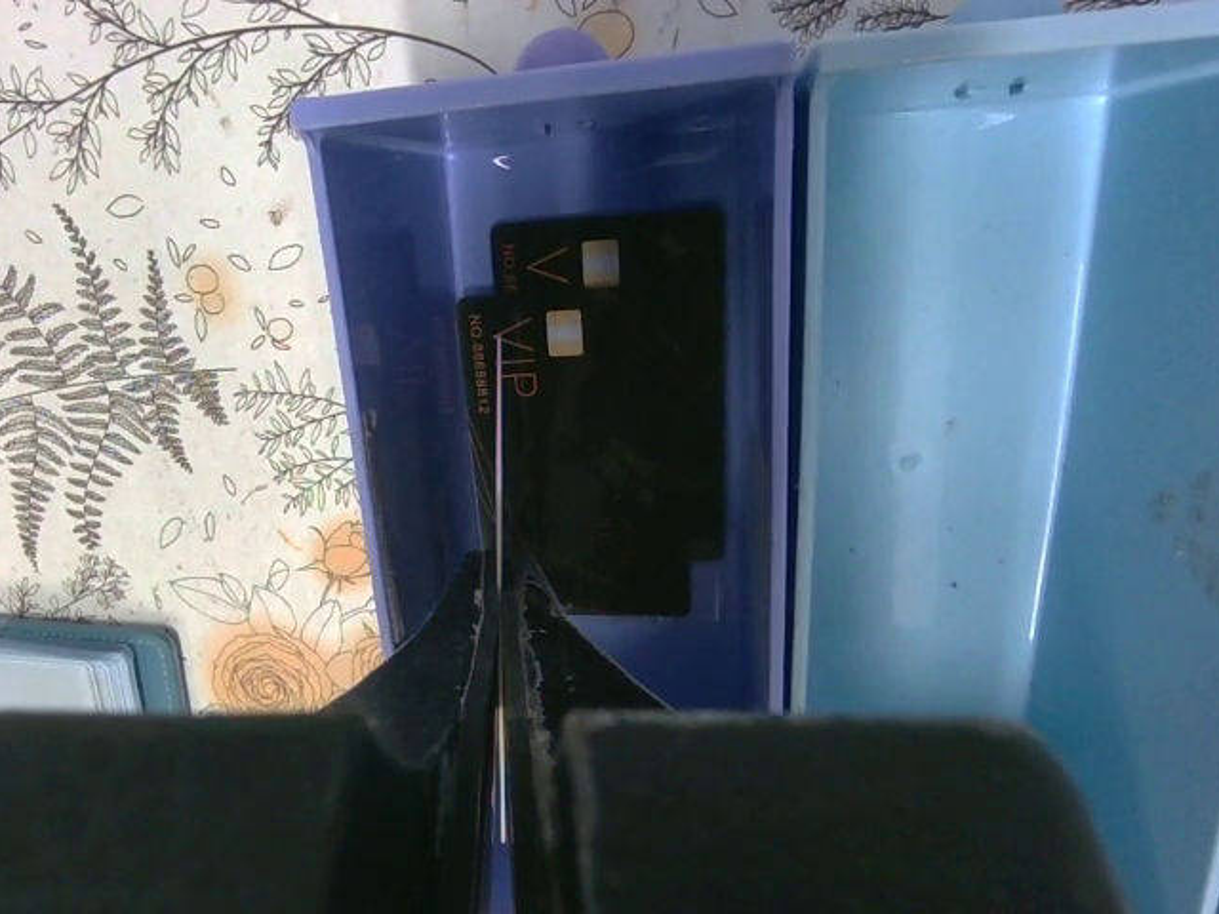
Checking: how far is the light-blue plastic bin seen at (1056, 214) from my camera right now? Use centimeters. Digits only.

17.6

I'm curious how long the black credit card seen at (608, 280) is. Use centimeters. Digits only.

10.0

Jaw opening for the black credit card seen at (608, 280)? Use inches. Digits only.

2.1

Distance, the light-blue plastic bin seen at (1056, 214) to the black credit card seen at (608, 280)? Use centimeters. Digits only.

9.7

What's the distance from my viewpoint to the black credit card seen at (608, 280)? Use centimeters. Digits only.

19.3

